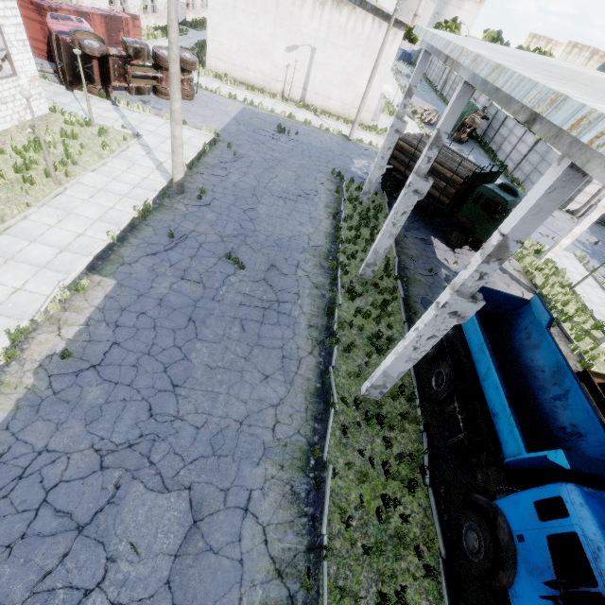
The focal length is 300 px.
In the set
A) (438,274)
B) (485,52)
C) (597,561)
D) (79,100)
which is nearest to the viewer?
(597,561)

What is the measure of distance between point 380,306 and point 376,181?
8958 mm

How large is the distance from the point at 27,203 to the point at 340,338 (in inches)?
502

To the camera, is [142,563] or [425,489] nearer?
[142,563]

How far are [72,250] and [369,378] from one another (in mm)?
11089

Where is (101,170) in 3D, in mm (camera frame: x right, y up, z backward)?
(-9406, 6175, -14164)

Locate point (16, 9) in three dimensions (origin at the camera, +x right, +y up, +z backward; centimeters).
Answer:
(-1270, 1299, -1343)

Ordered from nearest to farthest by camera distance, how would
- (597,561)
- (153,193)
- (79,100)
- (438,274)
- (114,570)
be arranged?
1. (597,561)
2. (114,570)
3. (153,193)
4. (438,274)
5. (79,100)

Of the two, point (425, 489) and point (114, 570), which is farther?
point (425, 489)

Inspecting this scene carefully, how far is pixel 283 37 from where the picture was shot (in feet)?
86.4

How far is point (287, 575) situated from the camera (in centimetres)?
642

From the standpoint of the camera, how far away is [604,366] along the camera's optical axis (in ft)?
46.8

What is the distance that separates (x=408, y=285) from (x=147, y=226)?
11.8 meters

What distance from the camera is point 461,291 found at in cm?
625

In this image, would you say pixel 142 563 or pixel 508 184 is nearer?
pixel 142 563

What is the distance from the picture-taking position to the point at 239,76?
94.1 ft

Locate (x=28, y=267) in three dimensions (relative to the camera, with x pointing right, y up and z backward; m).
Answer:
(-8.81, 1.14, -9.73)

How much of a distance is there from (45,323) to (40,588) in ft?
20.2

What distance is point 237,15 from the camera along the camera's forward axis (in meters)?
25.7

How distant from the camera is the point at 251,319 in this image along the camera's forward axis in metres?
10.7

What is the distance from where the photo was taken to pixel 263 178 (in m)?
17.8

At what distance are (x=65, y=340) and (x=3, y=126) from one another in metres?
13.3

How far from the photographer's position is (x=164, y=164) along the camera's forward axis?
15.9 m
